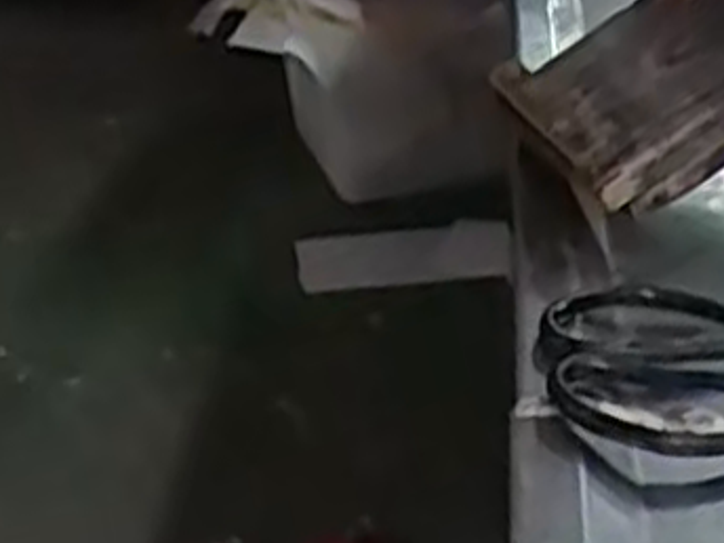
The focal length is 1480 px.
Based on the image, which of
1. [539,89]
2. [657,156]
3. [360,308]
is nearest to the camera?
[657,156]

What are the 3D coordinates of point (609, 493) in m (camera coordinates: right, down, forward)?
(0.086, 0.077, 0.507)

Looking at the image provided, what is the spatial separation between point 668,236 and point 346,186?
1867 millimetres

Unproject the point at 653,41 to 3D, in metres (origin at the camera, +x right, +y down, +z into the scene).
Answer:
(0.144, -0.114, 0.730)

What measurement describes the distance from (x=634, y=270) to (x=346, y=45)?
1.716 metres

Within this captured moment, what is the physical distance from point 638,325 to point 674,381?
4.3 centimetres

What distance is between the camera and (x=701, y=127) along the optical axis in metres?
0.667

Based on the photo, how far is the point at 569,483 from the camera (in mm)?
508

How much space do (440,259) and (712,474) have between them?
169.8 centimetres

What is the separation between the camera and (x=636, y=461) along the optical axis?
20.15 inches

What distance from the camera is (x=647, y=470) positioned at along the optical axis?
0.512 meters

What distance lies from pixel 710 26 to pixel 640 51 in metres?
0.040

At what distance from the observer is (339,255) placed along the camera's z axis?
2.174 m

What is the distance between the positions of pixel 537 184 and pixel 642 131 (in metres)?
0.056

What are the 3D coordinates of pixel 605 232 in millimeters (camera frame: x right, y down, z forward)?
(109, -17, 658)

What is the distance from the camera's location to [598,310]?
60.5cm

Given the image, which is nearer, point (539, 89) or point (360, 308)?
point (539, 89)

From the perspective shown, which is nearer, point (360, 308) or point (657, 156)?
point (657, 156)

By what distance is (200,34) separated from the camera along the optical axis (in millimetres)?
2275

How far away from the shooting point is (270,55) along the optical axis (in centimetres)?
238.4

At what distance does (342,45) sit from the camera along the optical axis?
7.648 ft

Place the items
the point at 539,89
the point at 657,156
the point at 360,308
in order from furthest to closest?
the point at 360,308, the point at 539,89, the point at 657,156
